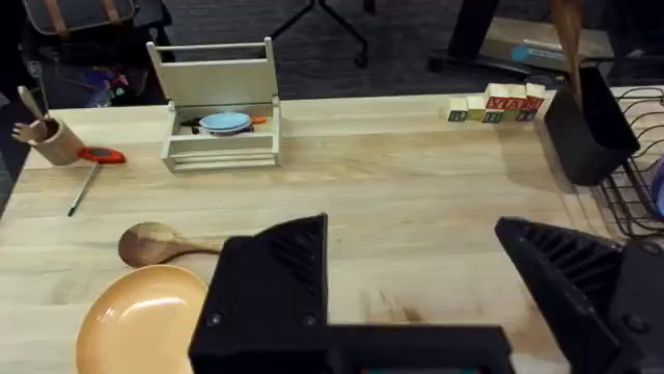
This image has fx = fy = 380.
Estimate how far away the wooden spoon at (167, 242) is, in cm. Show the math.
Physical size ≈ 5.4 cm
Endpoints: (165, 226), (171, 260)
Size in pixels = √((171 − 165)² + (260 − 226)²) = 35 px
Depth = focal length × physical size / size in pixels = 380 × 5.4 / 35 = 58.6 cm
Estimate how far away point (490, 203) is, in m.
0.597
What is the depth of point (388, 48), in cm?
208.2
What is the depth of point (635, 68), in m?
1.975
